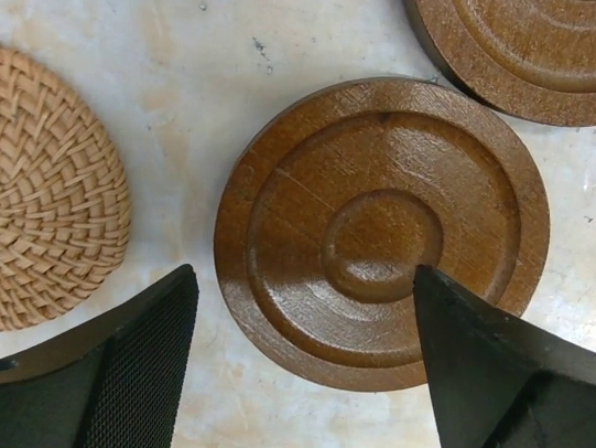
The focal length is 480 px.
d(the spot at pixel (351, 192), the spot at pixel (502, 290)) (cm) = 6
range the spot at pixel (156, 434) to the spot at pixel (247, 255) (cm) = 6
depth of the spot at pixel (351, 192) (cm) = 15
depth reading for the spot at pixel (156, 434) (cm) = 11
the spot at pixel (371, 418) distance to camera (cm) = 19
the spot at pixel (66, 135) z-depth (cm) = 15
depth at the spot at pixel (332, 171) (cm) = 15
